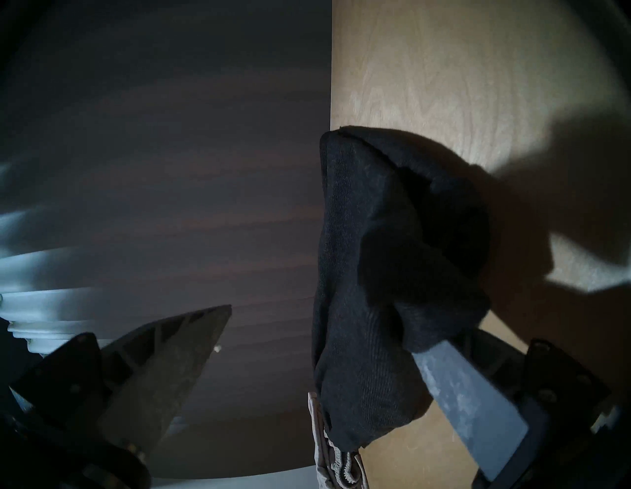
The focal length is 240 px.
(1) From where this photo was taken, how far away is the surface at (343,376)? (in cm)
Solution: 27.5 centimetres.
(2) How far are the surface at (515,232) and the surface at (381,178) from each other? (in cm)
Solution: 7.5 centimetres.
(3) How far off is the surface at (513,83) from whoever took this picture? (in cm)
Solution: 7.4 centimetres.
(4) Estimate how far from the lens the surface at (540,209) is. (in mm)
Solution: 76 millimetres.
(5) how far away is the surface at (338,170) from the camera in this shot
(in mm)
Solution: 228 millimetres.
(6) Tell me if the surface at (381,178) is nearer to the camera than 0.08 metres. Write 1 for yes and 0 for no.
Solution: 0
